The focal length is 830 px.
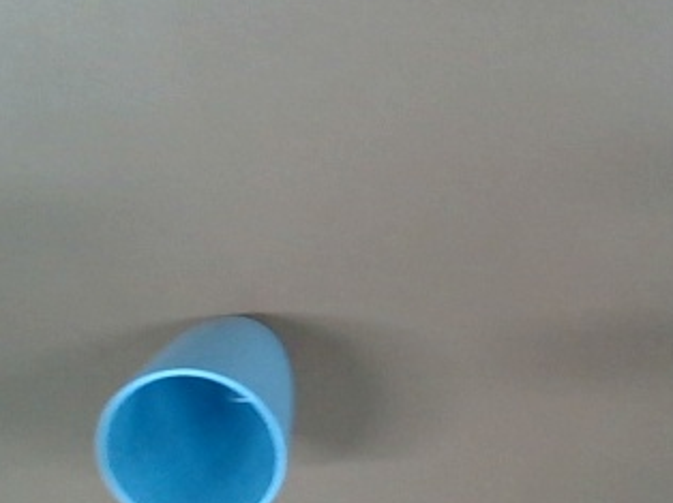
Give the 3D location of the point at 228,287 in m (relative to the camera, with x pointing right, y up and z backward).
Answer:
(-0.056, -0.020, -0.442)

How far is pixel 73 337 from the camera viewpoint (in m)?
0.460

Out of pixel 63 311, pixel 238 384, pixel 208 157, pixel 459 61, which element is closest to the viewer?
pixel 238 384

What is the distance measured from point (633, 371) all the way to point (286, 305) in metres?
0.188

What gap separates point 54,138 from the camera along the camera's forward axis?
432mm

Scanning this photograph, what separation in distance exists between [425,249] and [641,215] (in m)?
0.110

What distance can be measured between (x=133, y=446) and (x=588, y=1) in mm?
293

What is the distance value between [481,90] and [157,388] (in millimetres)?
215

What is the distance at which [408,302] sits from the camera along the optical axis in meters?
0.432

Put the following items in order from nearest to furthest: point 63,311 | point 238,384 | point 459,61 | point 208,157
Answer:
point 238,384 → point 459,61 → point 208,157 → point 63,311

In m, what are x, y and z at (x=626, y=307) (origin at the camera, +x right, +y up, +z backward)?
(0.151, -0.029, -0.418)

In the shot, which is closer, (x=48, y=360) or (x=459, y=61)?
(x=459, y=61)

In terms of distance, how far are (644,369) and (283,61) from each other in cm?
24.3

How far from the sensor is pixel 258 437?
0.420 m

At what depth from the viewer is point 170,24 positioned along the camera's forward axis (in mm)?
411

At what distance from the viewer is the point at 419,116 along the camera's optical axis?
16.02 inches

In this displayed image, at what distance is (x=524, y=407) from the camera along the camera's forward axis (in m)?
0.440

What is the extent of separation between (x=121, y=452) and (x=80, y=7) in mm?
210

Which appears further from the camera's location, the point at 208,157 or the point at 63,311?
the point at 63,311

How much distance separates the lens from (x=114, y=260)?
44.6 cm

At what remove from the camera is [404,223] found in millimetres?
421

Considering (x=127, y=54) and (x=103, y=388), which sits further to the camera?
(x=103, y=388)

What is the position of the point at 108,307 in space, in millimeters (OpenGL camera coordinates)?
(-120, -30, -453)
